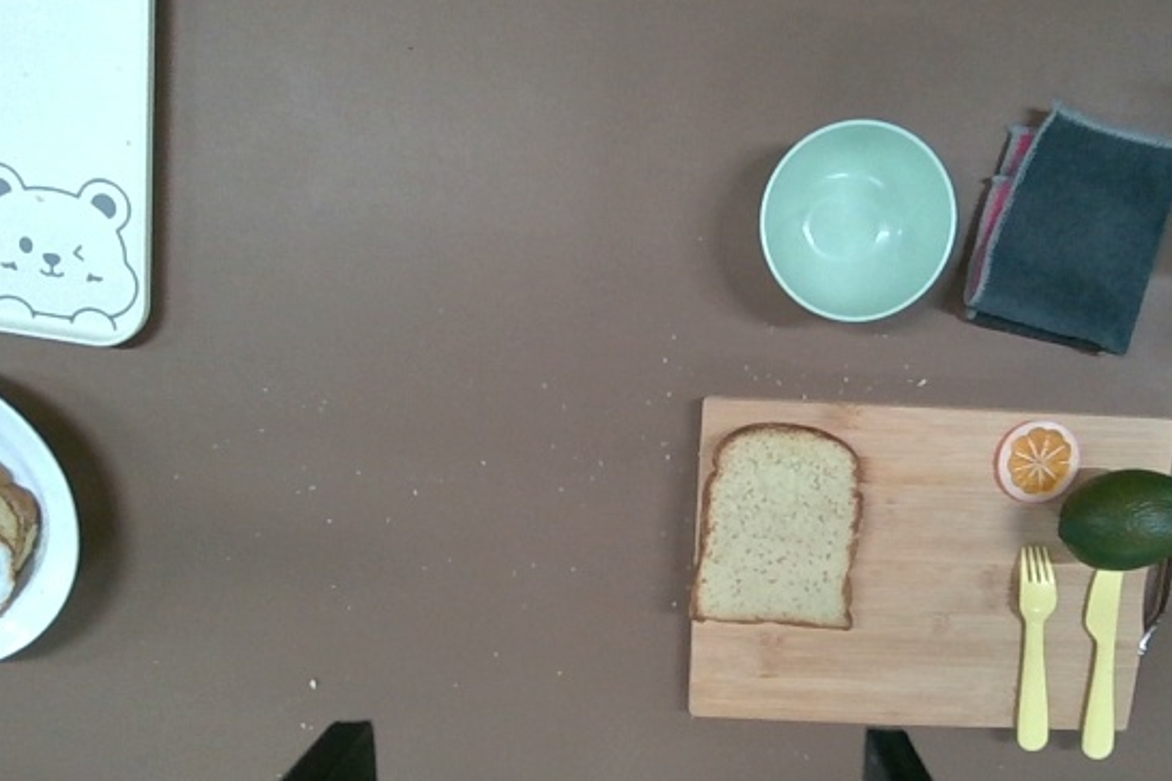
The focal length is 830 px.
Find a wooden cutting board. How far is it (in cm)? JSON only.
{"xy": [926, 655], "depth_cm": 60.1}
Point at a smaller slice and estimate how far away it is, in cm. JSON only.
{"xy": [784, 490], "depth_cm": 57.7}
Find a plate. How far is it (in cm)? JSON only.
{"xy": [48, 571], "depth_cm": 57.7}
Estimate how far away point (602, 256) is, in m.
0.562
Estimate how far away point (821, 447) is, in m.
0.556
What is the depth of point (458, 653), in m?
0.619
